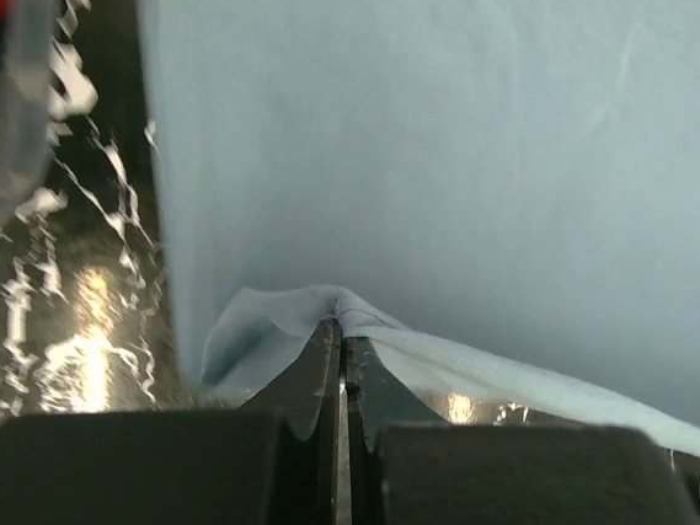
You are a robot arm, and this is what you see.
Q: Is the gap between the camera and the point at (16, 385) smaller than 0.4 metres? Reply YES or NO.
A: YES
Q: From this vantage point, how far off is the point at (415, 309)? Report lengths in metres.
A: 0.301 metres
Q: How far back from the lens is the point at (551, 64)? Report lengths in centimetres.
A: 32.8 centimetres
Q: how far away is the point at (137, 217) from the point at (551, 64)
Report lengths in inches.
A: 11.2 inches
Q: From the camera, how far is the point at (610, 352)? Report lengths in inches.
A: 13.7 inches
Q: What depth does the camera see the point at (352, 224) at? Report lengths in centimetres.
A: 29.0 centimetres
